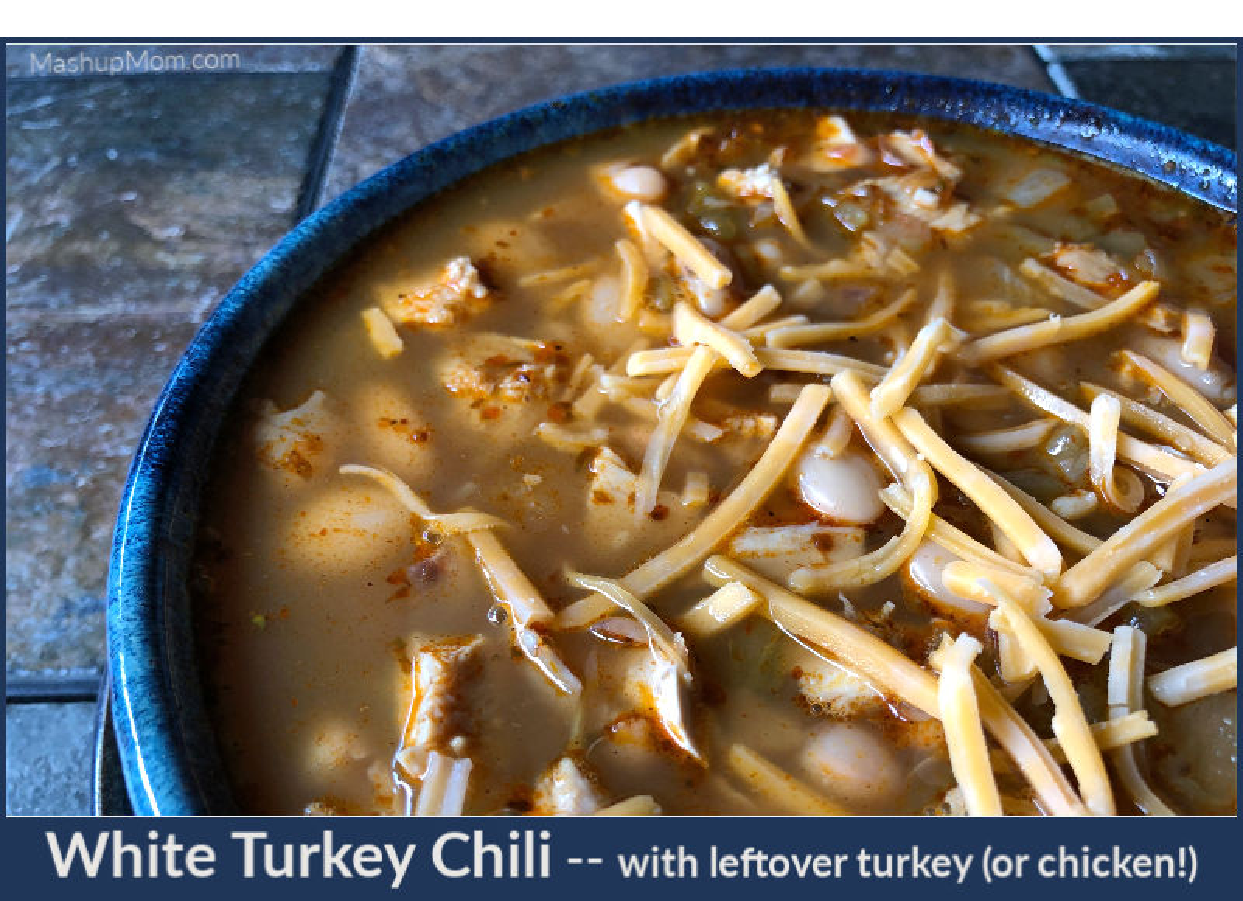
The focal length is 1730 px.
Between the white bean near x=853, y=763 and the blue ceramic bowl near x=333, y=232, how far is it? Reply in plain English.

In the real scene, the blue ceramic bowl near x=333, y=232 and the white bean near x=853, y=763 are separated by 9.6 cm, point to point.

Looking at this photo, is the white bean near x=853, y=763 or the blue ceramic bowl farther from where the picture was taken? Reply in plain English.

Measured from the camera, the farther of the white bean near x=853, y=763 and the blue ceramic bowl is the blue ceramic bowl.

I'm checking: the surface at x=625, y=651 further than 9 cm from the camera?

yes

